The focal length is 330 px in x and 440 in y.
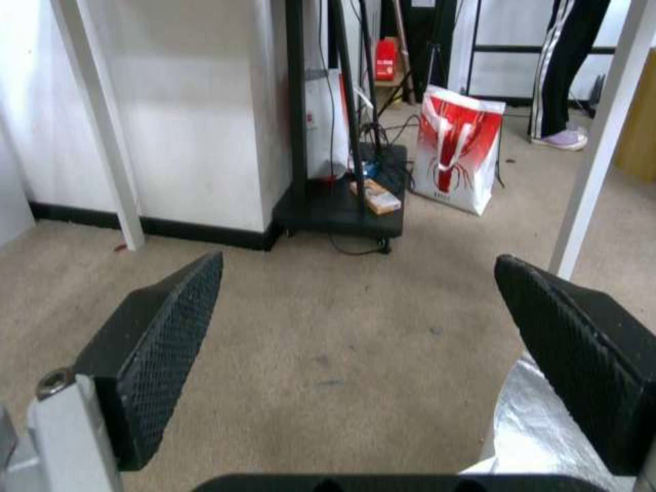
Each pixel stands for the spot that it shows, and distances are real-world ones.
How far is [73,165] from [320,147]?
843mm

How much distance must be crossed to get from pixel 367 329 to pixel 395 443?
0.246 m

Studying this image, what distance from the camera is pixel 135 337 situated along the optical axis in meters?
0.073

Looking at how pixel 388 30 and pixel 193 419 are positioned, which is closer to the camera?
pixel 193 419

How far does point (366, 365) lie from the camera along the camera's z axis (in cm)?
72.6

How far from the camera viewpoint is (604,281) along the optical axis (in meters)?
0.931

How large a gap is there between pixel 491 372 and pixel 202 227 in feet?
2.899

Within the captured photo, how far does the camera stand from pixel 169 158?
102.1cm

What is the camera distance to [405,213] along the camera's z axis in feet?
4.082

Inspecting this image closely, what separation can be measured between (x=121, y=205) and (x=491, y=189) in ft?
4.337

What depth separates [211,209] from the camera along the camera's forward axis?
1.057 m

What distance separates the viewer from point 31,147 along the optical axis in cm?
113.3

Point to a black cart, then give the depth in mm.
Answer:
(335,198), 1156 mm

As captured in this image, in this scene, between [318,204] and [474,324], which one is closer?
[474,324]

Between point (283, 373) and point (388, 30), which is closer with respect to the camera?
point (283, 373)

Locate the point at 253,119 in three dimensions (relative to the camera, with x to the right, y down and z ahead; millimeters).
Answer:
(-206, -265, 912)

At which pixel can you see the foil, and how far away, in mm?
(540,420), 308 mm

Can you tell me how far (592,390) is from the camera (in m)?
0.079

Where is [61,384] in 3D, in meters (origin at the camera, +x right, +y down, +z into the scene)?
(-0.049, 0.019, 0.061)
